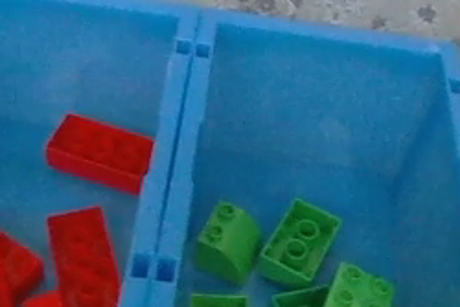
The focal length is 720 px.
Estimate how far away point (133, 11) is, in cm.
41.1
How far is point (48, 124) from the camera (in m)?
0.475
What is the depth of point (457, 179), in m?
0.364
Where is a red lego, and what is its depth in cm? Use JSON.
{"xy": [102, 153], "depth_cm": 45.0}
